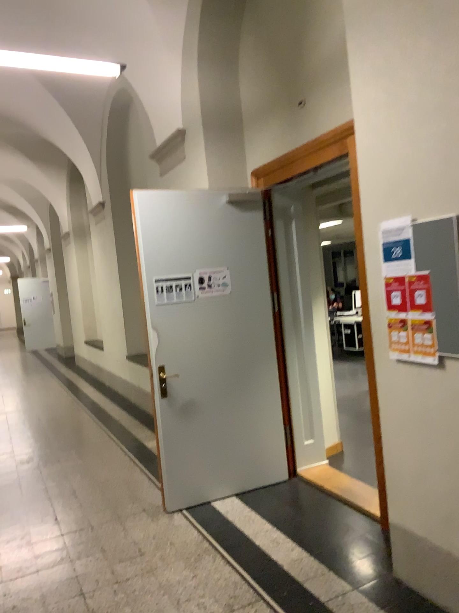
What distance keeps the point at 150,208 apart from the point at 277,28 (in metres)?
1.62

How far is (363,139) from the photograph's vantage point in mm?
2547

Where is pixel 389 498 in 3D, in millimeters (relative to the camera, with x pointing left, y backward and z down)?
(-853, -2686, 1047)

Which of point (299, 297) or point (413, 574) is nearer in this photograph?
point (413, 574)

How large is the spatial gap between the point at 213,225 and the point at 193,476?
1.88m

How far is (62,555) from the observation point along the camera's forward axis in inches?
125

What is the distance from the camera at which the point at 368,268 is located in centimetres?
261

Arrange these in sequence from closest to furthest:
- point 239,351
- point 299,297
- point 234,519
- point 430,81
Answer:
point 430,81 < point 234,519 < point 239,351 < point 299,297

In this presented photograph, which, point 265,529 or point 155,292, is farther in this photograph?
point 155,292

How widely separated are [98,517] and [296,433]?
5.44ft

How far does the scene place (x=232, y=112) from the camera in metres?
4.38

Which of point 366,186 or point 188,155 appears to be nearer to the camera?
point 366,186

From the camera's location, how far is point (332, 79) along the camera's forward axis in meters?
3.26

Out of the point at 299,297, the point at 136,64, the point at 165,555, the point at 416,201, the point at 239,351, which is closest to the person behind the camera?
the point at 416,201

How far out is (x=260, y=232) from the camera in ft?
13.2

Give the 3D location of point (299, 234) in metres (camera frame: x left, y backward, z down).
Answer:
(-0.61, -4.39, -0.56)

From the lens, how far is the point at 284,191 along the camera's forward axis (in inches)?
165

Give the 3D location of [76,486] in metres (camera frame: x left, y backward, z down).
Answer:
(1.27, -4.24, 1.55)

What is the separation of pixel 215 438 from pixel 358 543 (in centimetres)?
130

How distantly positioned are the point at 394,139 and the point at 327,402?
2583 mm

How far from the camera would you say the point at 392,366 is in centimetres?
256

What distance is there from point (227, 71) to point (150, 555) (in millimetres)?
3708

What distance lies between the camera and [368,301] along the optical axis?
264cm
